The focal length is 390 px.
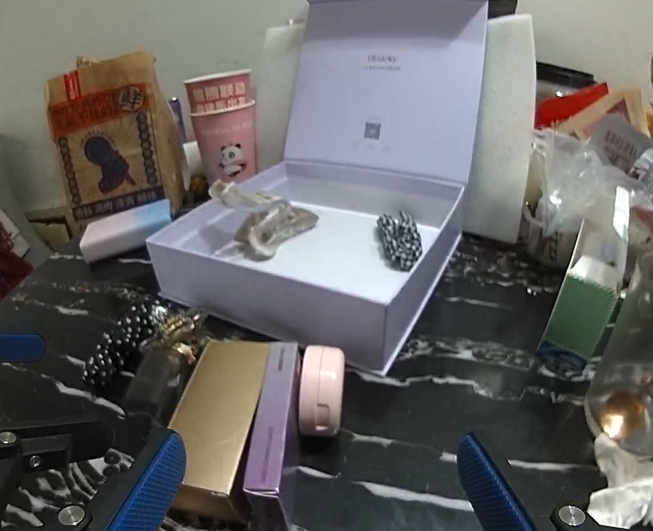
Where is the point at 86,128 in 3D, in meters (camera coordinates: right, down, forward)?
(-0.302, -0.187, 0.414)

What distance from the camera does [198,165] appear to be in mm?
590

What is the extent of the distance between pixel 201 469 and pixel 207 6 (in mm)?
771

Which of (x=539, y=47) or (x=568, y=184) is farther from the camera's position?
(x=539, y=47)

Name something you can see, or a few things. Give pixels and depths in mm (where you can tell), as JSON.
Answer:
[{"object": "gold box", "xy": [219, 421], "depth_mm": 181}, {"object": "pink round case", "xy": [322, 389], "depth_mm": 188}, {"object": "green-white carton", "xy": [588, 304], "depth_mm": 217}, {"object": "black-white scrunchie", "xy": [398, 240], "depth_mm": 355}, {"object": "open lilac box", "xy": [412, 309]}, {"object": "polka-dot hair clip", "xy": [119, 345], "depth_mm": 255}]

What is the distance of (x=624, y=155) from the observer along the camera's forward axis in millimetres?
331

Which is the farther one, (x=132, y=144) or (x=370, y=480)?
(x=132, y=144)

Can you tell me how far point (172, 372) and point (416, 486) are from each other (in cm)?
15.3

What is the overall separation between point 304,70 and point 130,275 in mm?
317

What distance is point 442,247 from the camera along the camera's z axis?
32.6 centimetres

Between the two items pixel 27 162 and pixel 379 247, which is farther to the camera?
pixel 27 162

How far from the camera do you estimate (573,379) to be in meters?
0.232

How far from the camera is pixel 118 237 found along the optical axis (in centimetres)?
41.2

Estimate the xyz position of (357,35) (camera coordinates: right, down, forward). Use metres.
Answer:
(0.037, -0.278, 0.411)

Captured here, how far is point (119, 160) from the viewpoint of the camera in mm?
445

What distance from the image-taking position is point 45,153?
87.5cm

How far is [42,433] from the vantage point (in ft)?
0.338

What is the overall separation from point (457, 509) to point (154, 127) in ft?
1.621
